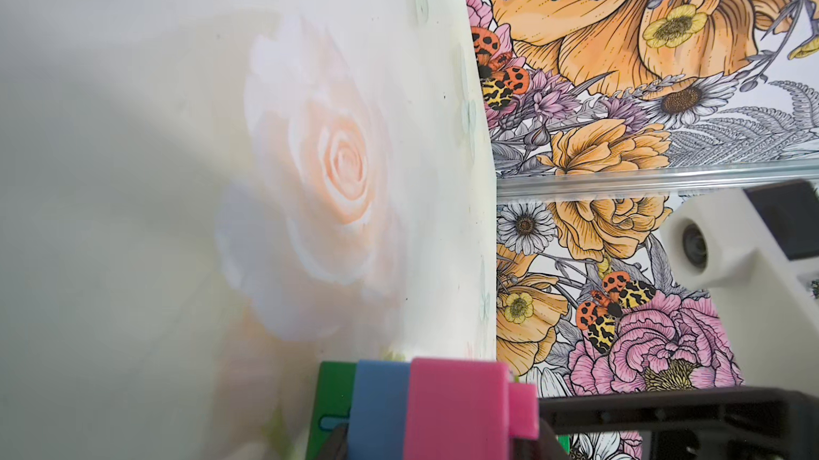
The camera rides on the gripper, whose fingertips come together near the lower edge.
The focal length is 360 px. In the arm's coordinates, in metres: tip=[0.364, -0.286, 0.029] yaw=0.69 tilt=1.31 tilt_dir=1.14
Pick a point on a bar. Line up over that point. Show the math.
Bar: pixel (379, 430)
Going straight down, the gripper lands at: (345, 426)
Error right in the picture ≈ -0.018 m, after correcting for the viewing angle (in raw pixels, the point is right of the landing spot)
Error up in the picture ≈ 0.011 m
Picture right, in the arm's axes = (cos(yaw), sin(yaw)) = (cos(0.69), sin(0.69)) = (0.771, 0.637)
Picture up, in the arm's axes = (-sin(yaw), cos(yaw)) = (-0.637, 0.771)
Move = error right × picture right + error up × picture up = -0.018 × (0.771, 0.637) + 0.011 × (-0.637, 0.771) = (-0.021, -0.003) m
Target = tip + move = (0.364, -0.286) + (-0.021, -0.003) = (0.343, -0.289) m
Distance to move = √((-0.021)² + (-0.003)²) = 0.021 m
Lined up already (within 0.02 m)? 0.021 ≥ 0.02, so no
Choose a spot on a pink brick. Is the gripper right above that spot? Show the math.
Pink brick: pixel (457, 457)
Going straight down, the gripper lands at: (345, 426)
Error right in the picture ≈ -0.022 m, after correcting for the viewing angle (in raw pixels, the point is right of the landing spot)
Error up in the picture ≈ 0.010 m, after correcting for the viewing angle (in raw pixels, the point is below the landing spot)
Picture right, in the arm's axes = (cos(yaw), sin(yaw)) = (cos(0.69), sin(0.69)) = (0.771, 0.637)
Picture up, in the arm's axes = (-sin(yaw), cos(yaw)) = (-0.637, 0.771)
Move = error right × picture right + error up × picture up = -0.022 × (0.771, 0.637) + 0.010 × (-0.637, 0.771) = (-0.023, -0.006) m
Target = tip + move = (0.364, -0.286) + (-0.023, -0.006) = (0.341, -0.292) m
Distance to move = √((-0.023)² + (-0.006)²) = 0.024 m
Lined up (within 0.02 m)? 0.024 ≥ 0.02, so no
